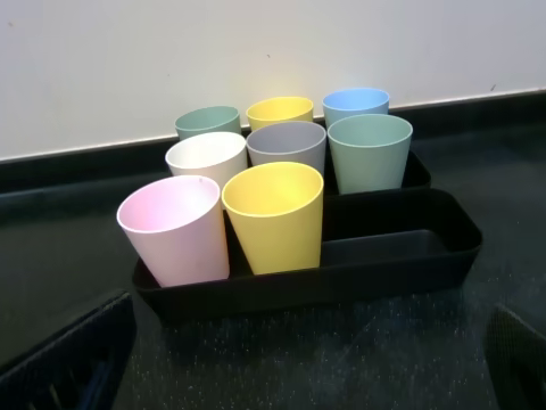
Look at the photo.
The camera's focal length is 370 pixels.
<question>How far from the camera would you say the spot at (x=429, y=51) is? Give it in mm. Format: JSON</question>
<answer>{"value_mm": 442}</answer>
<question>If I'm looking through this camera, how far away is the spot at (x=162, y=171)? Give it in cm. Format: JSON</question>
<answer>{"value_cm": 50.9}</answer>
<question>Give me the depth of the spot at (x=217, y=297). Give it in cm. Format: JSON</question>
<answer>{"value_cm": 26.9}</answer>
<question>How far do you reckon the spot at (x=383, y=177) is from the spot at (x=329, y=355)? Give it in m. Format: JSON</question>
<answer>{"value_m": 0.161}</answer>
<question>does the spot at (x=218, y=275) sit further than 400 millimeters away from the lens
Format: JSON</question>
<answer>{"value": false}</answer>
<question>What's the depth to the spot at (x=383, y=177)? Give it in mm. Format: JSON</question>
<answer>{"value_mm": 324}</answer>
